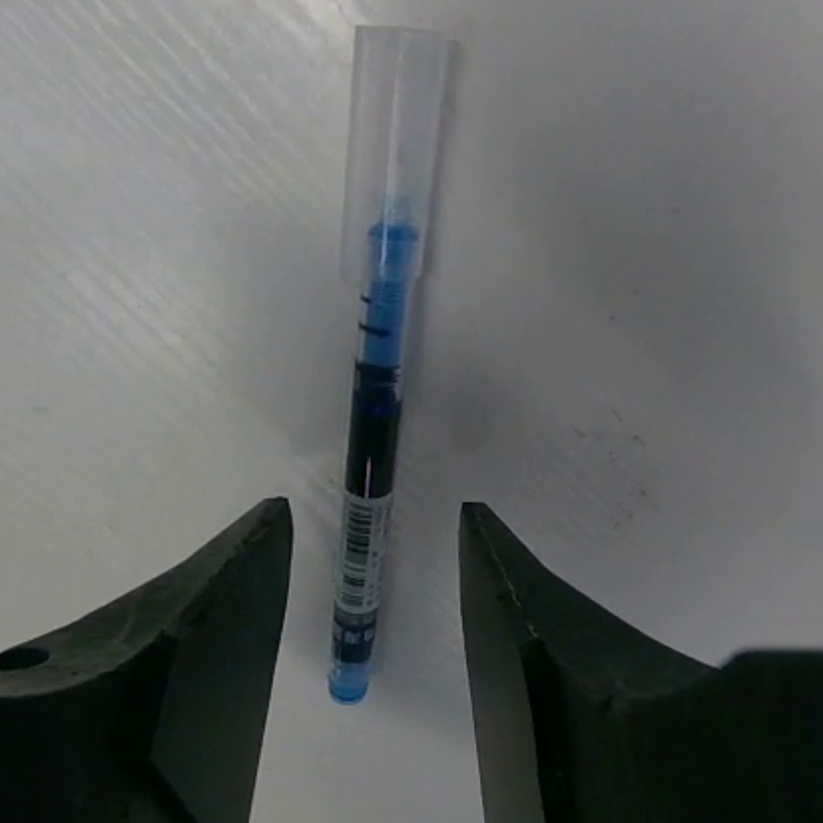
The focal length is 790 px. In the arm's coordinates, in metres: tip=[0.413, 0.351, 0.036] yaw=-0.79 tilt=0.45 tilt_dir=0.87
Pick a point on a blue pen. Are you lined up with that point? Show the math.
Blue pen: pixel (399, 64)
Spot straight below the gripper: (375, 493)
Offset right in the image ≈ 0.005 m
Offset up in the image ≈ 0.079 m
Image right, in the arm's axes = (cos(yaw), sin(yaw)) = (cos(-0.79), sin(-0.79)) = (0.704, -0.710)
Image up, in the arm's axes = (-sin(yaw), cos(yaw)) = (0.710, 0.704)
Move = offset right · image right + offset up · image up = 0.005 · (0.704, -0.710) + 0.079 · (0.710, 0.704) = (0.060, 0.052) m
New position = tip + move = (0.413, 0.351) + (0.060, 0.052) = (0.473, 0.403) m
Distance to move = √(0.060² + 0.052²) = 0.079 m
Lined up (within 0.02 m)? 0.079 ≥ 0.02, so no
